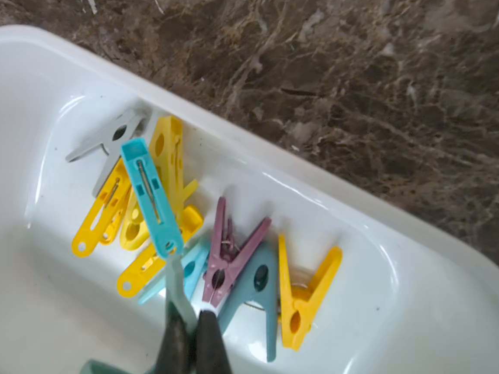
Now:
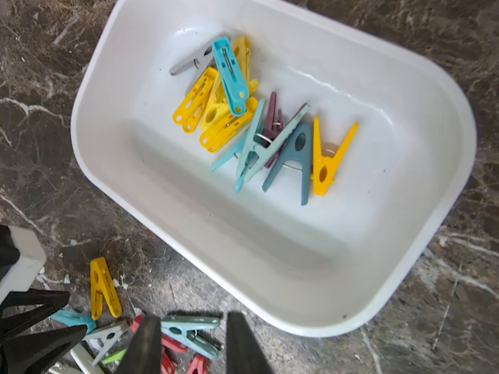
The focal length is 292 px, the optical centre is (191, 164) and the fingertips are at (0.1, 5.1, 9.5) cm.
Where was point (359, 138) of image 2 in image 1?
[342, 268]
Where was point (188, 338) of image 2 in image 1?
out of view
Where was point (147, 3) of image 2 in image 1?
out of view
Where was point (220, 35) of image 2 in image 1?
[136, 109]
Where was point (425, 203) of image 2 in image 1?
out of view
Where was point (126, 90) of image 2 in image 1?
[3, 186]
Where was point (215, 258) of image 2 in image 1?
out of view
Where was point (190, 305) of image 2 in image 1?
out of view
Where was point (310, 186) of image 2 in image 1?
[277, 336]
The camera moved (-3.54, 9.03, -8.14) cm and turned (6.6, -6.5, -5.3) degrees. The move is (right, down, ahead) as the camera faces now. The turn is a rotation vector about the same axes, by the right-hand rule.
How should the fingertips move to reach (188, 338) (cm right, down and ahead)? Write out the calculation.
In image 1: out of view, so can't triangulate
Depth ≈ 25.7 cm
Right of the camera ≈ -0.3 cm
Down from the camera ≈ 14.3 cm
Offset = (right, down, depth) - fingertips = (-0.3, 14.3, 25.7) - (0.1, 5.1, 9.5) = (-0.4, 9.2, 16.2) cm
If I closed now, would that point be between the fingertips? no
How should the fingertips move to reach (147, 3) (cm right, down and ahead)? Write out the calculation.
In image 1: out of view, so can't triangulate
Depth ≈ 23.1 cm
Right of the camera ≈ -3.5 cm
Down from the camera ≈ -11.9 cm
Offset = (right, down, depth) - fingertips = (-3.5, -11.9, 23.1) - (0.1, 5.1, 9.5) = (-3.6, -17.0, 13.6) cm
If I closed now, would that point be between the fingertips? no
